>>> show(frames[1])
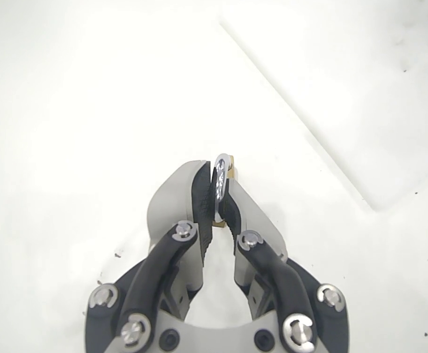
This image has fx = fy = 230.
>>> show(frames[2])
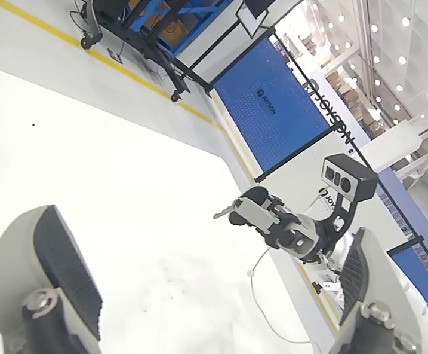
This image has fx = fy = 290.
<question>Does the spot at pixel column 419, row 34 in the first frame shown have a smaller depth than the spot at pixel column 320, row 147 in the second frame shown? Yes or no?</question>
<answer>Yes.</answer>
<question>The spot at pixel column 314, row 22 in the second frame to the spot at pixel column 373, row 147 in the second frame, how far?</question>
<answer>Approx. 2613 millimeters.</answer>
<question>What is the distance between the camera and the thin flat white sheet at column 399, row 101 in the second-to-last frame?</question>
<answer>Approx. 166 millimeters.</answer>
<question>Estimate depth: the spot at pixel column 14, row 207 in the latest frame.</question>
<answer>Approx. 287 millimeters.</answer>
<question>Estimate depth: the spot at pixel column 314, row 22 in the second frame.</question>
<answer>Approx. 5640 millimeters.</answer>
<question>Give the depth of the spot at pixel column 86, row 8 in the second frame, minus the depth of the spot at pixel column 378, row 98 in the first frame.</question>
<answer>2134 millimeters.</answer>
